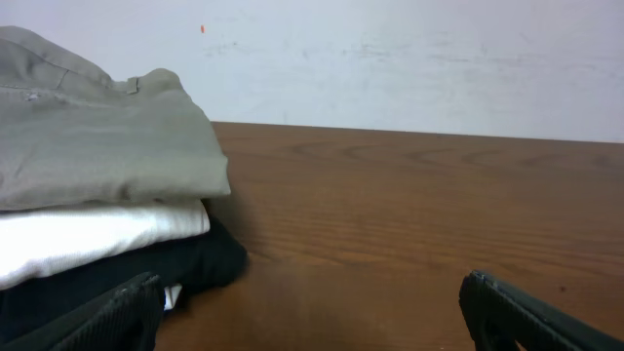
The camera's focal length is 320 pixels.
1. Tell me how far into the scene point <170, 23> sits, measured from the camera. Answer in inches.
20.6 in.
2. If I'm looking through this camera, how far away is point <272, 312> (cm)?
27.0 cm.
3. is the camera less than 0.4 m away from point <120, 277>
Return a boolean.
True
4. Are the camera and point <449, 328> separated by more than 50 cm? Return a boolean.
False
